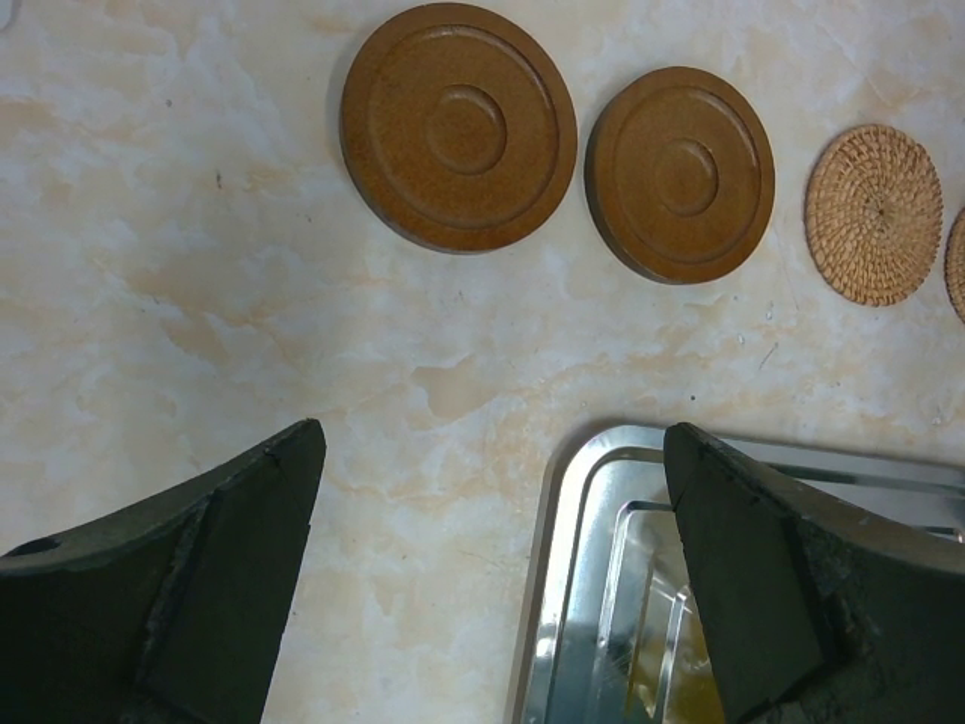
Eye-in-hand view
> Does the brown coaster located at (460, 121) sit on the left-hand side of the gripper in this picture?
yes
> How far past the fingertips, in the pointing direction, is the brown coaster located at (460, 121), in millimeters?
173 mm
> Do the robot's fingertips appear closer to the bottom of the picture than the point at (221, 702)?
no
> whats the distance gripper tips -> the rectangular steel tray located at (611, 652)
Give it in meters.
0.220 m
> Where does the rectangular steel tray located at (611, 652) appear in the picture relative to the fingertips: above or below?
below
